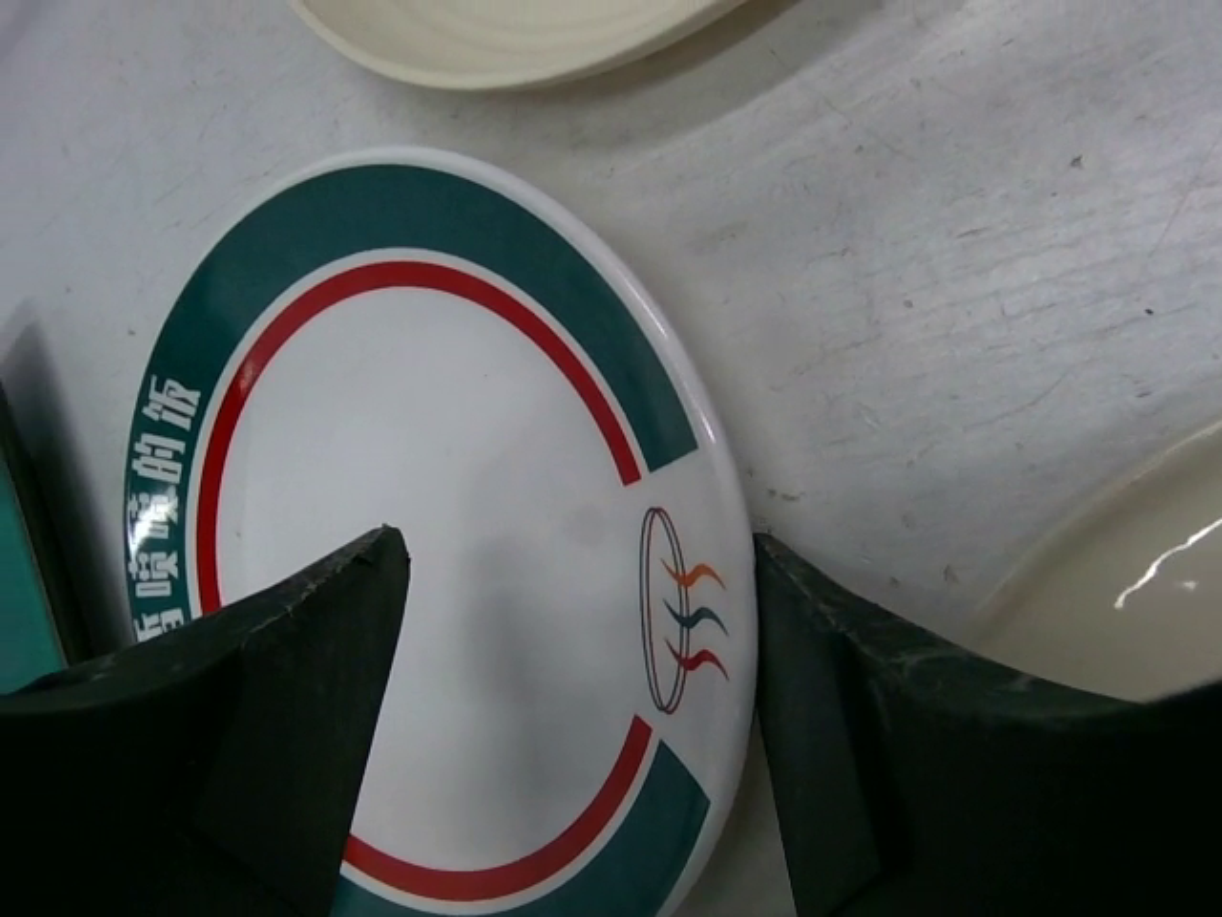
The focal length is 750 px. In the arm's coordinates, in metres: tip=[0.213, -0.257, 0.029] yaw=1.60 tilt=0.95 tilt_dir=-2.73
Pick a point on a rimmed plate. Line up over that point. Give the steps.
Rimmed plate: pixel (409, 348)
Going straight down, the gripper lands at: (595, 543)
Error right in the image ≈ -0.051 m
Error up in the image ≈ 0.045 m
Image right, in the arm's axes = (cos(yaw), sin(yaw)) = (cos(1.60), sin(1.60)) = (-0.029, 1.000)
Image up, in the arm's axes = (-sin(yaw), cos(yaw)) = (-1.000, -0.029)
Move = error right × image right + error up × image up = -0.051 × (-0.029, 1.000) + 0.045 × (-1.000, -0.029) = (-0.044, -0.052) m
Target = tip + move = (0.213, -0.257) + (-0.044, -0.052) = (0.169, -0.309) m
Length of the move = √((-0.044)² + (-0.052)²) = 0.068 m
Lined up before the move (within 0.02 m)? 0.068 ≥ 0.02, so no
